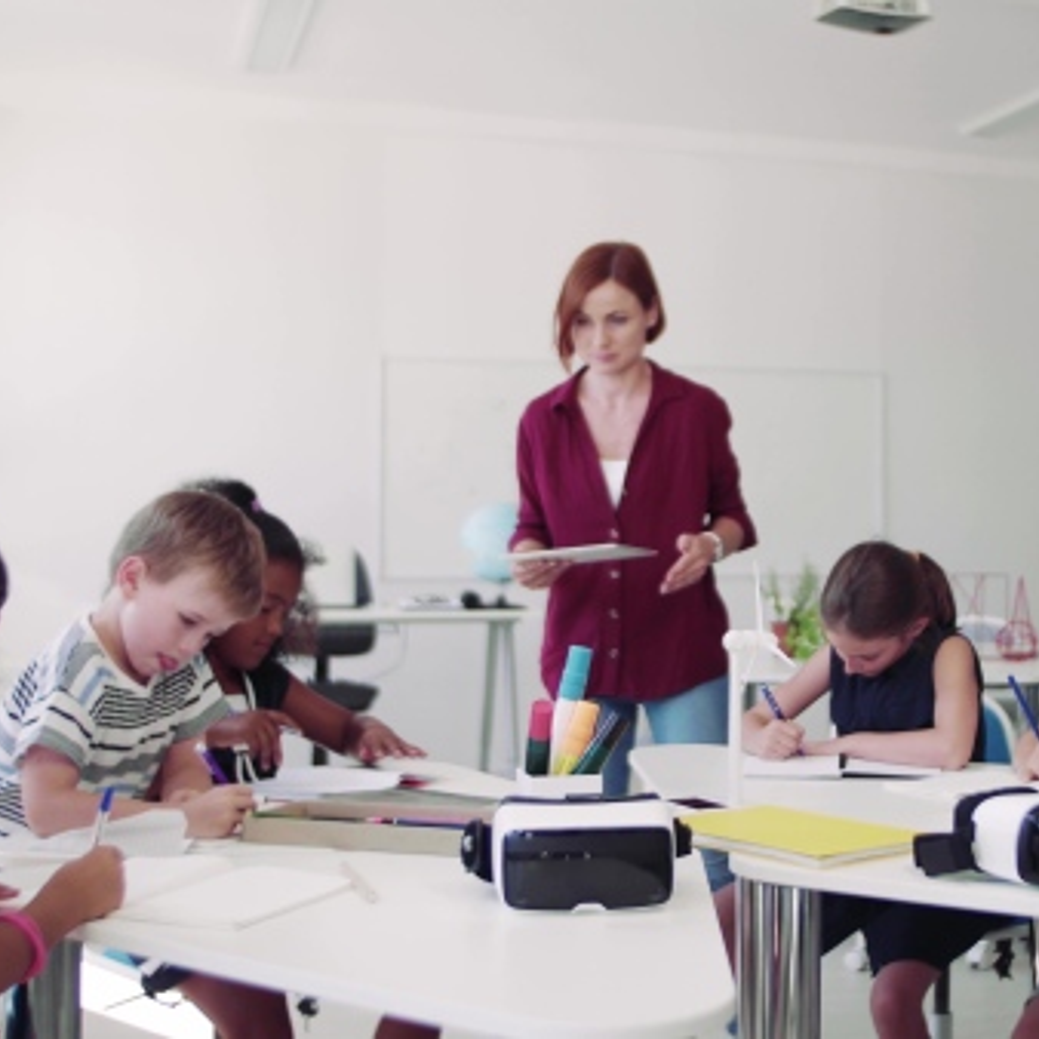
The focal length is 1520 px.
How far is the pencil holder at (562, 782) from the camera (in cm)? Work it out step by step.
Edges: (515, 782), (602, 788)
Actual size ≈ 10.5 cm
Size in pixels = √((602 - 515)² + (788 - 782)²) = 87 px
Distance from the camera = focal length · actual size / size in pixels = 1520 · 10.5 / 87 = 183.4 cm
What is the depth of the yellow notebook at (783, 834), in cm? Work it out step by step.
Edges: (680, 820), (909, 849)
Actual size ≈ 23.5 cm
Size in pixels = √((909 - 680)² + (849 - 820)²) = 231 px
Distance from the camera = focal length · actual size / size in pixels = 1520 · 23.5 / 231 = 154.6 cm
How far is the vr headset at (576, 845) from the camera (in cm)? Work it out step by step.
Edges: (460, 855), (691, 851)
Actual size ≈ 19.4 cm
Size in pixels = √((691 - 460)² + (855 - 851)²) = 231 px
Distance from the camera = focal length · actual size / size in pixels = 1520 · 19.4 / 231 = 127.7 cm
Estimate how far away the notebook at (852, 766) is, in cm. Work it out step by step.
Edges: (741, 768), (939, 769)
Actual size ≈ 27.9 cm
Size in pixels = √((939 - 741)² + (769 - 768)²) = 198 px
Distance from the camera = focal length · actual size / size in pixels = 1520 · 27.9 / 198 = 214.2 cm
